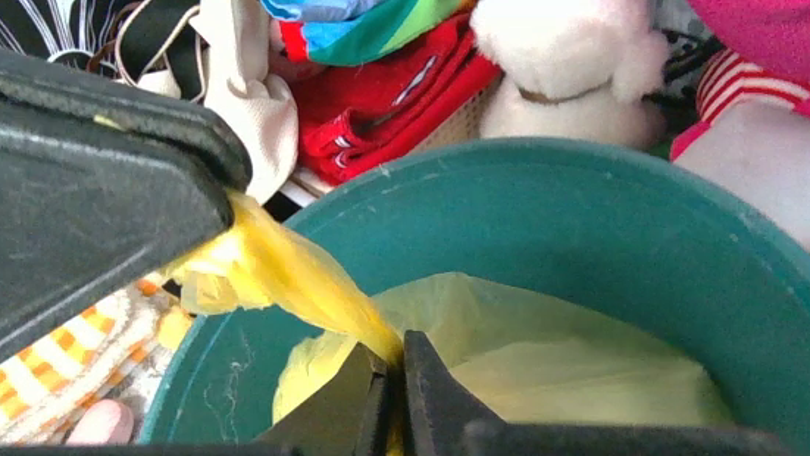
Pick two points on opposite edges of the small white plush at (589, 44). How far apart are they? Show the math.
Real span: about 14.5 cm
Endpoints: (477, 38), (668, 49)
Span in pixels = sqrt((668 - 477)^2 + (49 - 38)^2) = 191 px
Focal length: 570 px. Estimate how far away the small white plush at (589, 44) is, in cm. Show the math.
Depth = focal length * real span / span in pixels = 570 * 14.5 / 191 = 43.3 cm
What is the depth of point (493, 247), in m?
0.267
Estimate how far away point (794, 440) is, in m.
0.180
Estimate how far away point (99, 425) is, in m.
0.570
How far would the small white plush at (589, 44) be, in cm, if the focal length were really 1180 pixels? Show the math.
Depth = focal length * real span / span in pixels = 1180 * 14.5 / 191 = 89.6 cm
